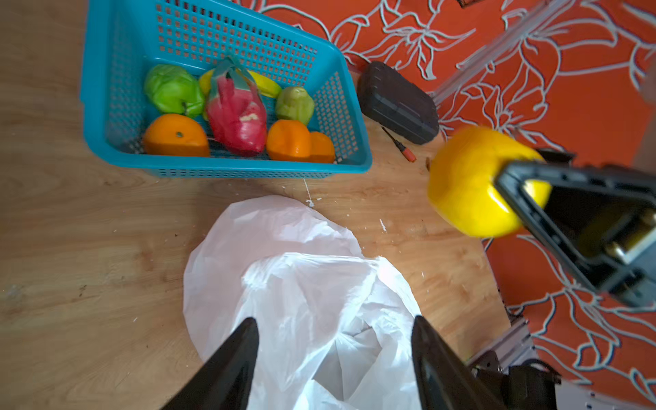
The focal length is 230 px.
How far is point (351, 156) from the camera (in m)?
0.420
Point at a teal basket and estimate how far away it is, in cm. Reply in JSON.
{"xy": [144, 33], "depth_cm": 33.2}
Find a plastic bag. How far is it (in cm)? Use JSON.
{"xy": [278, 267], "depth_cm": 20.8}
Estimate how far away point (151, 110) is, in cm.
32.7
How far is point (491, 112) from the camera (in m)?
0.738
